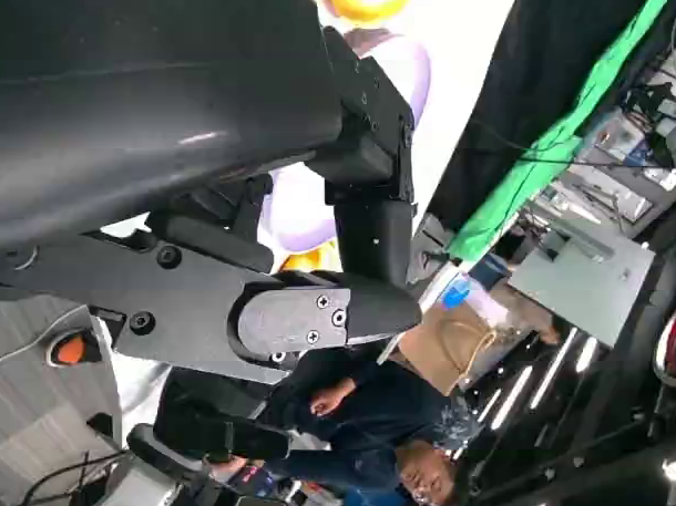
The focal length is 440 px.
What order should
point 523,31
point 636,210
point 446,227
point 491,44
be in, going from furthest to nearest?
point 636,210 → point 446,227 → point 523,31 → point 491,44

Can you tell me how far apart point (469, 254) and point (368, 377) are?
763 millimetres

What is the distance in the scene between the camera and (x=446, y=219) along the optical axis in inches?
42.67

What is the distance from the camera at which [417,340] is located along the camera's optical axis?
1535 millimetres

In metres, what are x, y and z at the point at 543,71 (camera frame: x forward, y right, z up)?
(0.755, 0.362, 0.321)

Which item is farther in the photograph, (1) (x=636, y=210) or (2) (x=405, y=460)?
(1) (x=636, y=210)

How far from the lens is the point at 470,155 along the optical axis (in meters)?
0.94

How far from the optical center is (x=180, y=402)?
15.46 inches

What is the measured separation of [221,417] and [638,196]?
663.8 cm

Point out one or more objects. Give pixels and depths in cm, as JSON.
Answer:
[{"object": "person", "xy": [366, 414], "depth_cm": 158.7}]

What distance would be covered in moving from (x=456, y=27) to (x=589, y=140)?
105.6 centimetres

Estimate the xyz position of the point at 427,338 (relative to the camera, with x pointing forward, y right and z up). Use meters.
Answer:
(1.536, 0.315, -0.303)

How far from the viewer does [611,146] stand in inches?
215.97

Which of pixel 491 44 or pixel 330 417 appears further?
pixel 330 417

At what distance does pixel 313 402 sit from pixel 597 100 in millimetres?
1271

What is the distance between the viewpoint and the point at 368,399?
1612 mm

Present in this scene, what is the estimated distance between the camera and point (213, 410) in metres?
0.40

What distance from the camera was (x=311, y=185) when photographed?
38.1 cm
